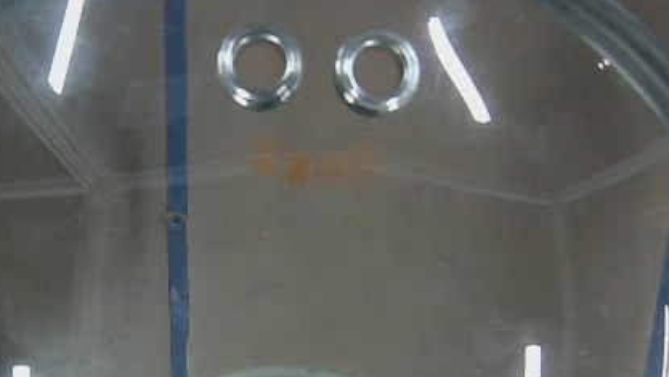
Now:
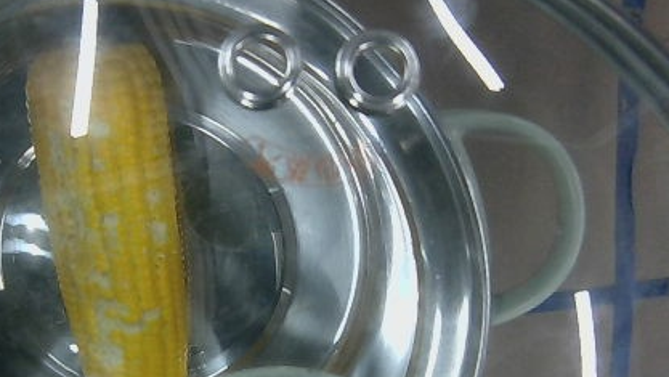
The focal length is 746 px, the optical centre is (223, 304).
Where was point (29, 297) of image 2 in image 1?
out of view
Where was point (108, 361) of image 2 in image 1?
out of view
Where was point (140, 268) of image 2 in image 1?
out of view
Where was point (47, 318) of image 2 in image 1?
out of view
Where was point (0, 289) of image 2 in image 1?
out of view
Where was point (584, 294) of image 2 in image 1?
out of view
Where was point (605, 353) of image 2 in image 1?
out of view
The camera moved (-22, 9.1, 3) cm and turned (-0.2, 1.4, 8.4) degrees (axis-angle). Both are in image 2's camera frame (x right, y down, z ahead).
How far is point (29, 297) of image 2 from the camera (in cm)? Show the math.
Match in image 1: out of view, so can't triangulate
Depth ~ 31.6 cm
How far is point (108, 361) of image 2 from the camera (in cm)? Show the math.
Match in image 1: out of view, so can't triangulate
Depth ~ 28.8 cm
